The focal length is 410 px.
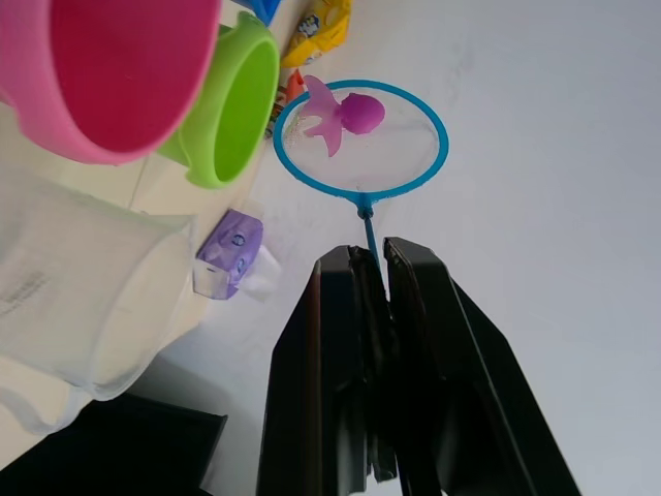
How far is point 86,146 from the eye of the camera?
0.138 m

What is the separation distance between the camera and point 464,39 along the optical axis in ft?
2.104

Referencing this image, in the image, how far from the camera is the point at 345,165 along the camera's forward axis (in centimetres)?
17.1

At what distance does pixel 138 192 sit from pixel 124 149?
19.5 cm

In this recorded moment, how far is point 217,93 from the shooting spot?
21.4 cm

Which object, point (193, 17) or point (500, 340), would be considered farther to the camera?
point (193, 17)

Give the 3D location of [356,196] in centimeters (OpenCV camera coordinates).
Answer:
(1.0, -1.9, 16.0)

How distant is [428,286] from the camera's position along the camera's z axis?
69 mm

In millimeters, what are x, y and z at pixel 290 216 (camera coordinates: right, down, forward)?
(-68, -48, 695)

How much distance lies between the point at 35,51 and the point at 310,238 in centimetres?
59.0

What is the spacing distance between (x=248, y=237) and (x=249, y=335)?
202mm

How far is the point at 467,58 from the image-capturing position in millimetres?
641

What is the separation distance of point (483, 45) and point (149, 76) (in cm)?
61.4

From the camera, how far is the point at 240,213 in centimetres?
64.7

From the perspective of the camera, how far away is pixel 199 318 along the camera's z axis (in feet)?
2.394

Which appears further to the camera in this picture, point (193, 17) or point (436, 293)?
point (193, 17)

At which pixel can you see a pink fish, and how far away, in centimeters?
(347, 116), 17.6 centimeters

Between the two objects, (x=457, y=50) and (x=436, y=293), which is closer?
(x=436, y=293)
